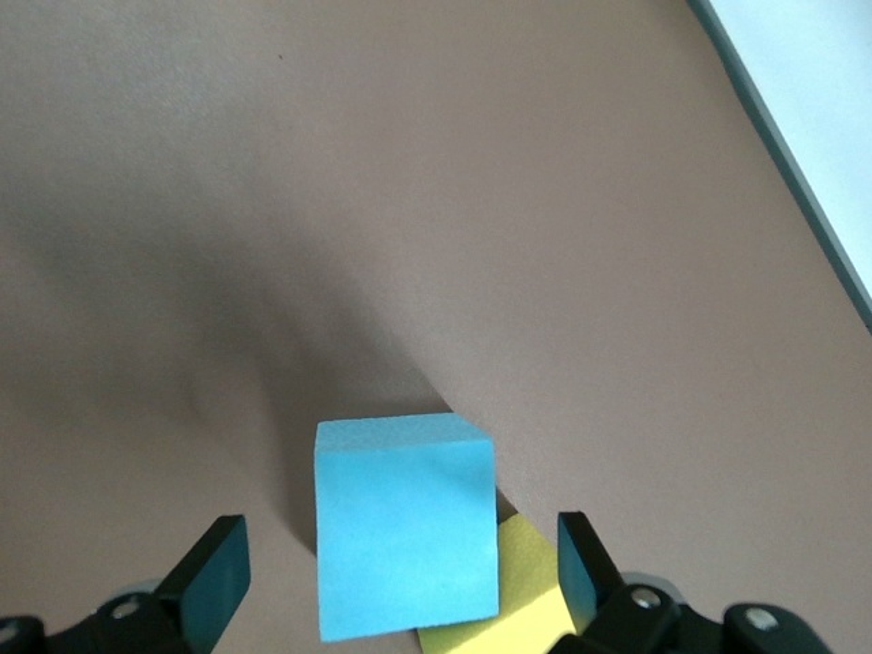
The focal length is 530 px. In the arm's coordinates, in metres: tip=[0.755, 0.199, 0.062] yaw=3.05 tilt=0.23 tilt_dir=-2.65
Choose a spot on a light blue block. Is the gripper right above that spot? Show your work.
Light blue block: pixel (402, 525)
Going straight down, the gripper lands at: (402, 515)
Gap right in the picture ≈ 0.000 m
Gap up in the picture ≈ -0.003 m
Picture right, in the arm's axes = (cos(yaw), sin(yaw)) = (cos(3.05), sin(3.05)) = (-0.996, 0.091)
Picture up, in the arm's axes = (-sin(yaw), cos(yaw)) = (-0.091, -0.996)
Move = gap right × picture right + gap up × picture up = 0.000 × (-0.996, 0.091) + (-0.003) × (-0.091, -0.996) = (0.000, 0.003) m
Target = tip + move = (0.755, 0.199) + (0.000, 0.003) = (0.755, 0.202) m
Length of the move = √(0.000² + 0.003²) = 0.003 m
Lined up (within 0.02 m)? 0.003 < 0.02, so yes
